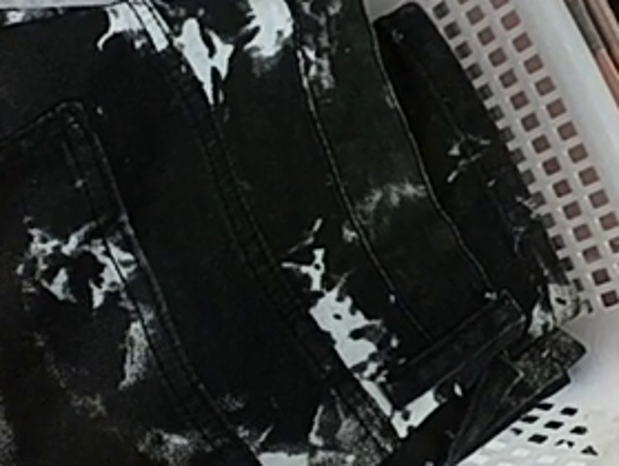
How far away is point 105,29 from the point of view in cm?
24.4

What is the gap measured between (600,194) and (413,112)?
85mm

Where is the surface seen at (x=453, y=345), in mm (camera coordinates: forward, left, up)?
(273, -52, -41)

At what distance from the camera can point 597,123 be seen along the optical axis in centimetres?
28.7

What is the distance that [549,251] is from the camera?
310 millimetres

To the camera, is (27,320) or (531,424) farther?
(531,424)

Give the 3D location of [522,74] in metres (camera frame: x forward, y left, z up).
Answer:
(0.302, -0.088, 0.065)

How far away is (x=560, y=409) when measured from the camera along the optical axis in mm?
300

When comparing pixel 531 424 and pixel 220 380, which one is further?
pixel 531 424

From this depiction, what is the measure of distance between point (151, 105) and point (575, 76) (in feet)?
0.55

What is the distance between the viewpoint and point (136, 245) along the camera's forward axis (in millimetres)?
240

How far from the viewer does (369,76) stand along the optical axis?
0.30 meters

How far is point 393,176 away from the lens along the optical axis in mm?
299

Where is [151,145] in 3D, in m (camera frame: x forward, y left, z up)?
(0.248, 0.052, 0.029)

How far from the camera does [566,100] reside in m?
0.29

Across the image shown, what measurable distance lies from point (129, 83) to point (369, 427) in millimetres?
141

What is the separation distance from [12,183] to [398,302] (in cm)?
14.3

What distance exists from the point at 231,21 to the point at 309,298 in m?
0.10

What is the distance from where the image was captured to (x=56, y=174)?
0.23 meters

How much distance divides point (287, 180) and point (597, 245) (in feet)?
0.43
